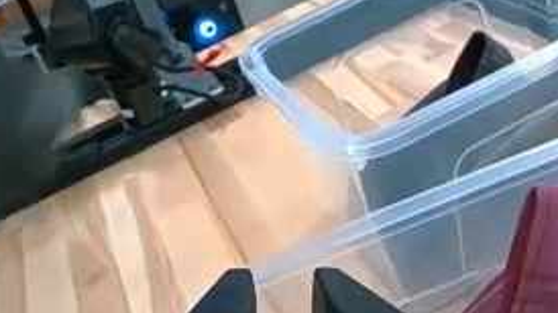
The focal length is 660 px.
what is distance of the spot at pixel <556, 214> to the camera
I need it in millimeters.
265
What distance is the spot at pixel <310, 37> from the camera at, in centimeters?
50.1
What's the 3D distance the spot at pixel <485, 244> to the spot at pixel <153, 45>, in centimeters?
48.3
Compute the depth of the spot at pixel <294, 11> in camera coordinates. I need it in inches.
35.0
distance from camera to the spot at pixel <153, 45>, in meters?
0.695
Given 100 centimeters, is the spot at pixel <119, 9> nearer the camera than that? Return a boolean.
true
